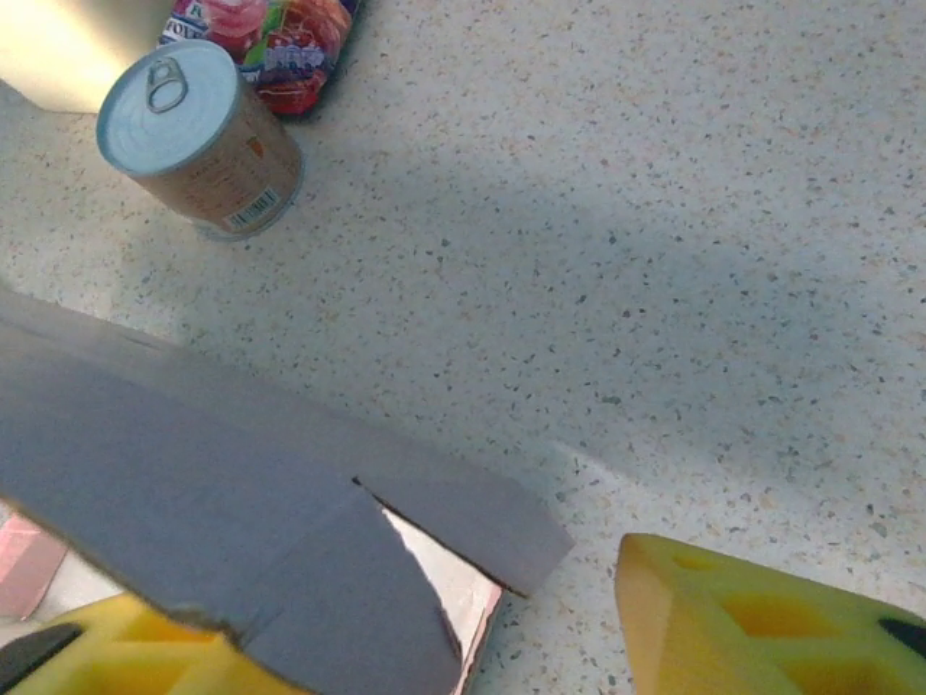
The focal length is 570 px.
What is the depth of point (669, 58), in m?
0.280
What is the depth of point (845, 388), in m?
0.213
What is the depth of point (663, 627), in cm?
7.3
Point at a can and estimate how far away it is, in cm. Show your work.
Pixel: (184, 126)
Opposite edges: (160, 200), (245, 83)
Size in pixels = sqrt((245 - 160)**2 + (200 - 83)**2) = 145 px
Physical size ~ 6.8 cm
Depth = focal length * physical size / size in pixels = 570 * 6.8 / 145 = 26.7 cm
